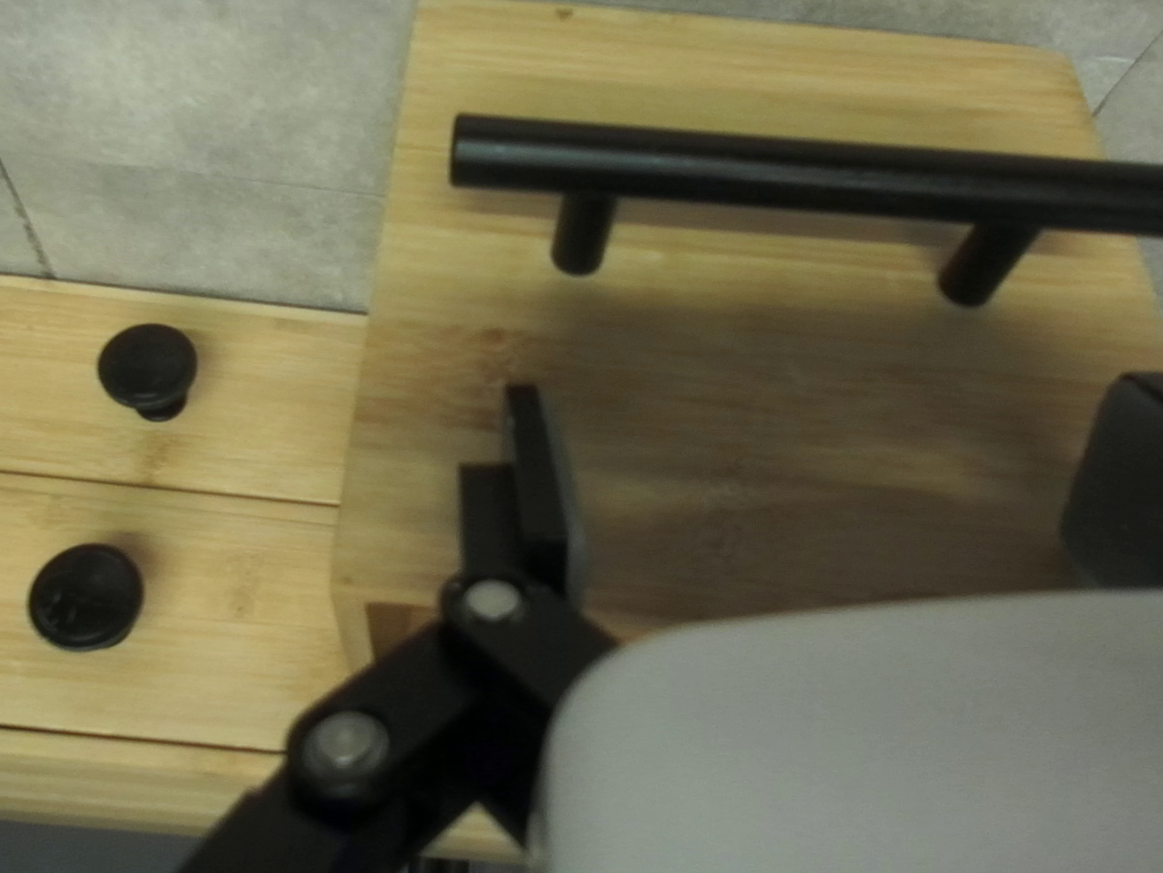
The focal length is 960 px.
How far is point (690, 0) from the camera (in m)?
0.23
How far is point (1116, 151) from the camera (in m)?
0.26
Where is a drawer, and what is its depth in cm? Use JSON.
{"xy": [13, 412], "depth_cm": 31.8}
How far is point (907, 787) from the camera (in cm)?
6.8
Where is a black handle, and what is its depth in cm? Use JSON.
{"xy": [150, 362], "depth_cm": 30.6}
